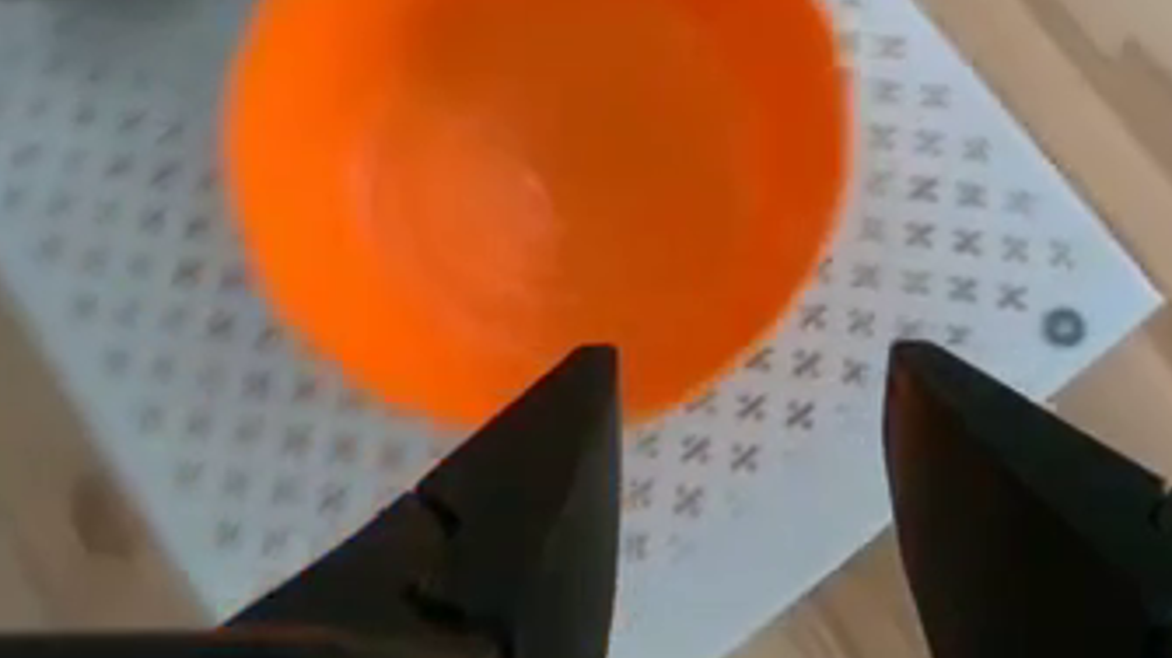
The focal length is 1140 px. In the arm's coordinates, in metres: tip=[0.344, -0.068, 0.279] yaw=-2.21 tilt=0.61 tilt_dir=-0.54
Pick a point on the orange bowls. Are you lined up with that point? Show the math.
Orange bowls: at (533, 138)
Spot straight below the gripper: (753, 447)
Error right in the image: about -0.047 m
Error up in the image: about 0.066 m
Image right, in the arm's axes = (cos(yaw), sin(yaw)) = (cos(-2.21), sin(-2.21)) = (-0.597, -0.803)
Image up, in the arm's axes = (-sin(yaw), cos(yaw)) = (0.803, -0.597)
Move = error right * image right + error up * image up = -0.047 * (-0.597, -0.803) + 0.066 * (0.803, -0.597) = (0.081, -0.002) m
Target = tip + move = (0.344, -0.068) + (0.081, -0.002) = (0.425, -0.070) m
Length of the move = sqrt(0.081^2 + (-0.002)^2) = 0.081 m
Lined up (within 0.02 m)? 0.081 >= 0.02, so no
